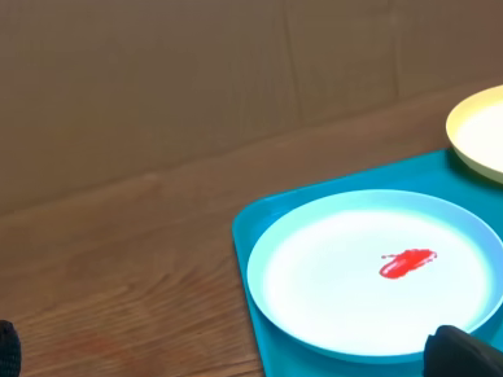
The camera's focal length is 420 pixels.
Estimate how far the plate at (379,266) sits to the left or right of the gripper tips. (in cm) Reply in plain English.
To line the gripper up with the plate at (379,266), it needs to move 12.3 cm to the right.

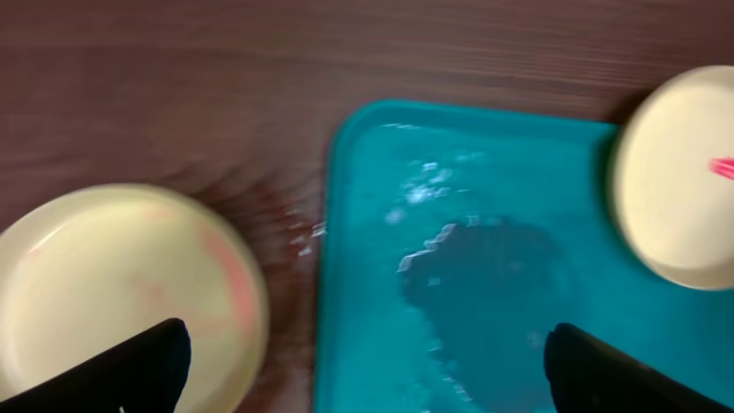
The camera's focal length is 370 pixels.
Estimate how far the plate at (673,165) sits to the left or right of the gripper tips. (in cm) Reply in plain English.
To line the gripper up with the plate at (673,165), it needs to move 26.8 cm to the right.

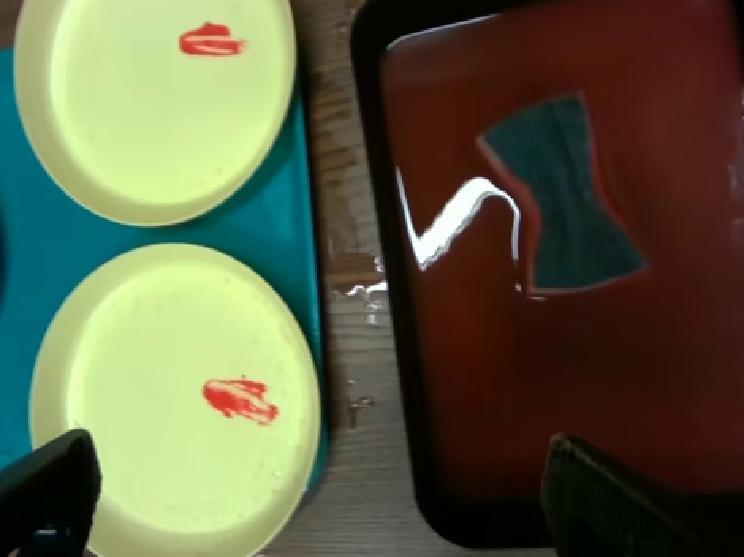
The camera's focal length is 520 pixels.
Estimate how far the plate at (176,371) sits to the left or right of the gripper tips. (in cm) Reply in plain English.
To line the gripper up with the plate at (176,371), it needs to move 8.6 cm to the left.

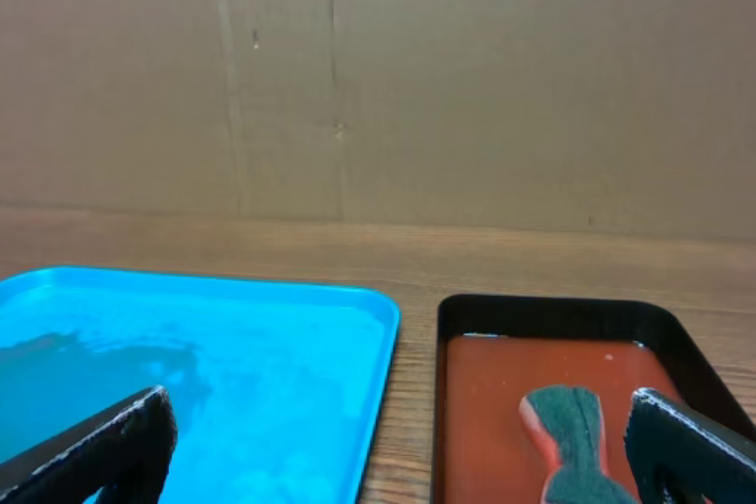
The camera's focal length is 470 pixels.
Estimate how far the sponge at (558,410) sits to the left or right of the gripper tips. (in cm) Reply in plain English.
To line the gripper up with the sponge at (558,410), it needs to move 10.2 cm to the right.

